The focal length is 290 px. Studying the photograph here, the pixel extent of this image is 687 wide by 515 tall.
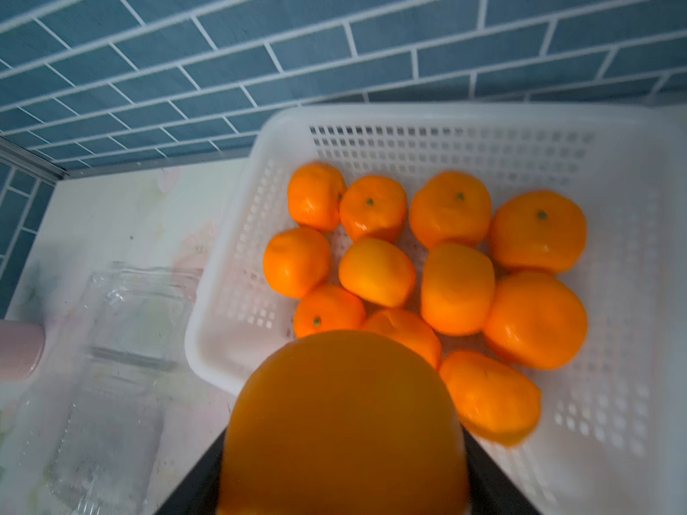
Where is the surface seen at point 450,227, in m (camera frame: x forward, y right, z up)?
(0.274, 0.099, 0.026)

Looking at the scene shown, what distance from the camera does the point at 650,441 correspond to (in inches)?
6.64

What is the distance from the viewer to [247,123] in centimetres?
45.7

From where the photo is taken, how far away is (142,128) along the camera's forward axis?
0.485 meters

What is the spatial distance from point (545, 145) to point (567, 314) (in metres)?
0.132

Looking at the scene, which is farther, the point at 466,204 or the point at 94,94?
the point at 94,94

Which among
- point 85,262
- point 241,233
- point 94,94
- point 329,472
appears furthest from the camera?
point 85,262

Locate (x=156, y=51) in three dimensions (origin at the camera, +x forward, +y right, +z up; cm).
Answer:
(34.9, -22.8, 23.3)

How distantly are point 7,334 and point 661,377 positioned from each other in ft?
2.478

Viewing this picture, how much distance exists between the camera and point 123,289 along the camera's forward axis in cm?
46.2

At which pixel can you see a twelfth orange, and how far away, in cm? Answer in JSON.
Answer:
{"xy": [344, 414], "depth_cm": 7.1}

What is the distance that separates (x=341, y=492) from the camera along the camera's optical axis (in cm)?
6.3

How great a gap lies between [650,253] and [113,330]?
63.0cm

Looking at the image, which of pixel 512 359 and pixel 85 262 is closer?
pixel 512 359

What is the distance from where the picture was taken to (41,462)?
40.2 cm

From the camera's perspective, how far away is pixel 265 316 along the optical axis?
0.332 meters

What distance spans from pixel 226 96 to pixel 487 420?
0.463 metres

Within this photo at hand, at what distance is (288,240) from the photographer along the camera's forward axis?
302 mm
